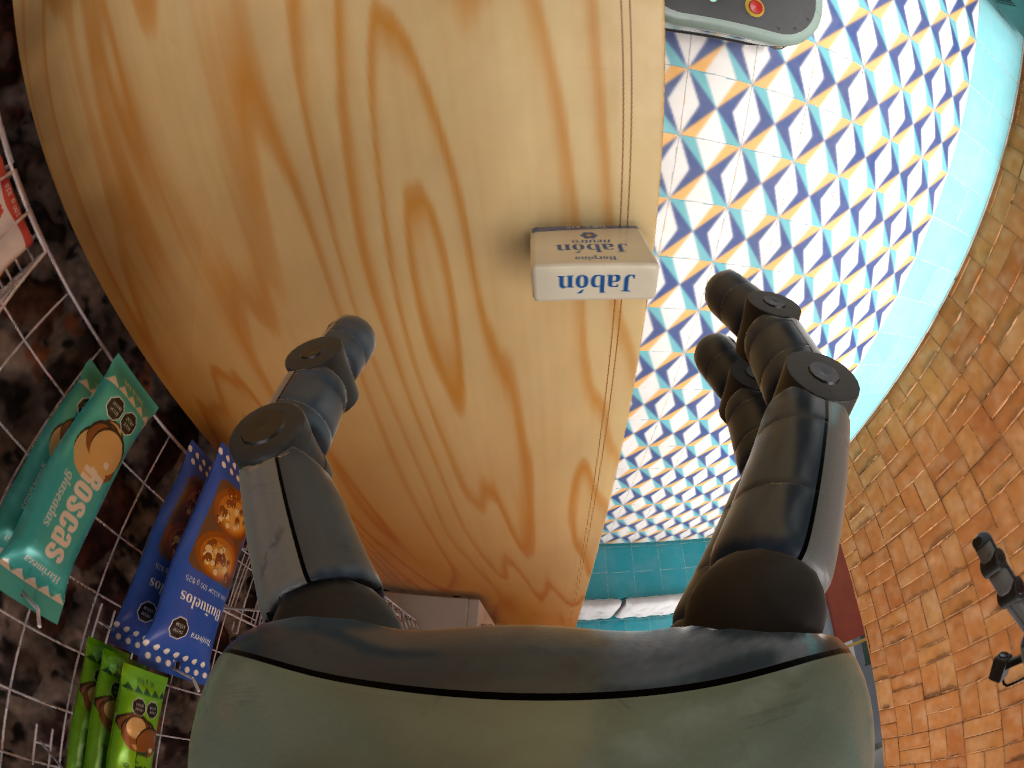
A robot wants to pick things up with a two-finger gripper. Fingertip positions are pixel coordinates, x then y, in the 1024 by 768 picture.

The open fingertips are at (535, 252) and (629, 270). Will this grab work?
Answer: No

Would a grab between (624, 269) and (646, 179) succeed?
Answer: No

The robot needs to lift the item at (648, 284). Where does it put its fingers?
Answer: [[578, 301], [589, 216]]

